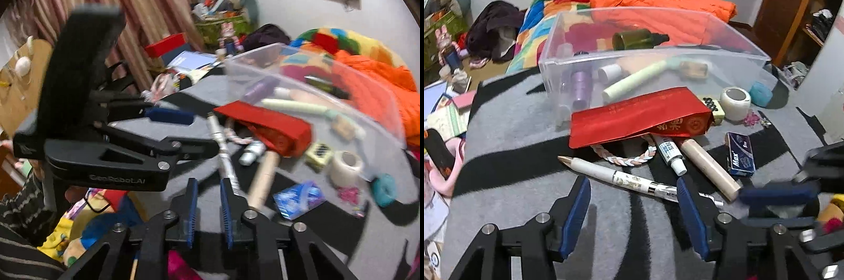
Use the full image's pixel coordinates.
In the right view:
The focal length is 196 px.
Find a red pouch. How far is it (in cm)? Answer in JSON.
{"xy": [634, 118], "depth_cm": 16.4}
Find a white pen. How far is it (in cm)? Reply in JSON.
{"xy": [634, 179], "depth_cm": 15.0}
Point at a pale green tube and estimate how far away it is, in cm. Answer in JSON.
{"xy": [637, 79], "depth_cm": 18.0}
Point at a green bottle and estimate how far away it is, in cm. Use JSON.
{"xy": [637, 39], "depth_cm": 26.5}
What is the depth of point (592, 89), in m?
0.176
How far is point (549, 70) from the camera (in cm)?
14.5
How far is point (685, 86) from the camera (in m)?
0.201
